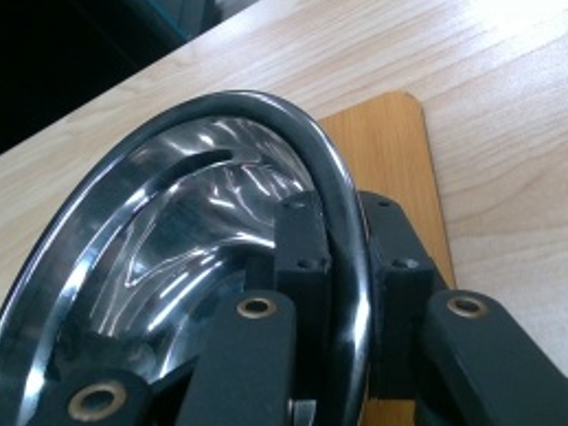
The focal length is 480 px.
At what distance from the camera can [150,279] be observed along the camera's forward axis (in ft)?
0.561

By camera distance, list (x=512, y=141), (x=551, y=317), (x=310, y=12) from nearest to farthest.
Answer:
(x=551, y=317)
(x=512, y=141)
(x=310, y=12)

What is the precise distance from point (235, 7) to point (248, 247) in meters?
1.693

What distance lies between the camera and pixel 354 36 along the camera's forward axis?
22.2 centimetres

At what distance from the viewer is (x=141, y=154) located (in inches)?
6.60

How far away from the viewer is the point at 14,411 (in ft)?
0.474

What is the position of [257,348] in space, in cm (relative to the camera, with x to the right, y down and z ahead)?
(-0.3, 1.7, 6.2)

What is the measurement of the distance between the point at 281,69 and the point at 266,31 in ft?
0.129

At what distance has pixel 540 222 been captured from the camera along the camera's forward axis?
0.445ft

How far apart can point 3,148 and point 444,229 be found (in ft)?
4.224

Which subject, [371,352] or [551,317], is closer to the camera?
[371,352]

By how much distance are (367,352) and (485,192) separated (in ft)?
0.310

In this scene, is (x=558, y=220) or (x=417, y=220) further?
(x=417, y=220)

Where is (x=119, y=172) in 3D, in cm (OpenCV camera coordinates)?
(-5.8, -1.4, 17.0)

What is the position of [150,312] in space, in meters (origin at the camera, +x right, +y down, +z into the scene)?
(-0.047, 0.035, 0.169)

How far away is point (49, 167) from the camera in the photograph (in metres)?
0.340

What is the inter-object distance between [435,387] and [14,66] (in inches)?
52.44

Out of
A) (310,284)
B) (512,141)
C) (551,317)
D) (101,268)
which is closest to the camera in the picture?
(310,284)

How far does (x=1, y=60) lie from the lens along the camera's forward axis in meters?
1.130

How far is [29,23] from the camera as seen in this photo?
44.80 inches

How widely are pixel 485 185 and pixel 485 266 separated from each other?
0.091 ft

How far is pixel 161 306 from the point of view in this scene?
0.556 ft
